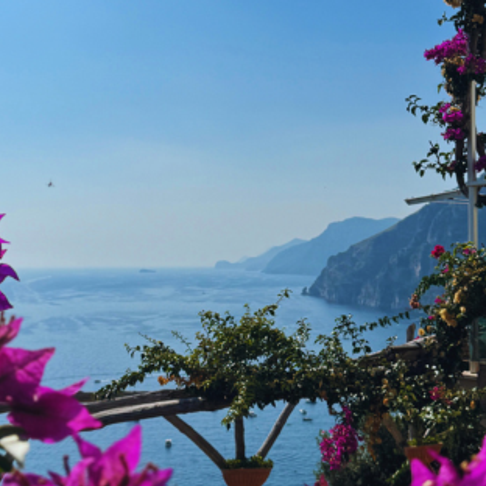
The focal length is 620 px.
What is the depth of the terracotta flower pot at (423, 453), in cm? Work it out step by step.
Endpoints: (404, 450), (442, 446)
True size ≈ 24.2 cm
Size in pixels = √((442 − 404)² + (450 − 446)²) = 38 px
Distance from the camera = focal length × true size / size in pixels = 620 × 24.2 / 38 = 394.8 cm
